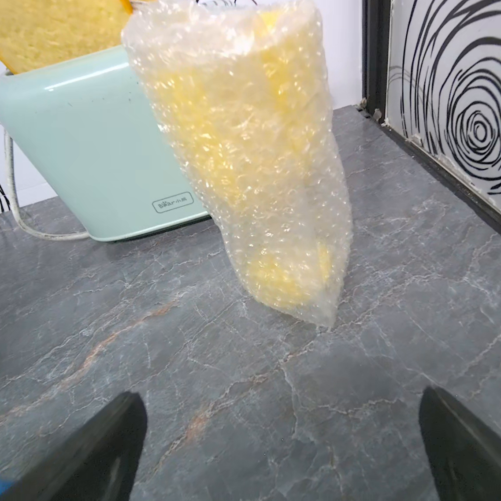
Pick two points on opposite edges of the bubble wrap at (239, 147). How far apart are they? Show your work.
Real span ~ 17.0 cm
Endpoints: (218, 7), (264, 303)
Apparent span = sqrt((264 - 218)**2 + (303 - 7)**2) = 300 px
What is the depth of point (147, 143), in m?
0.258
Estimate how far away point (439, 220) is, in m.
0.269
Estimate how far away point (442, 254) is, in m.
0.241
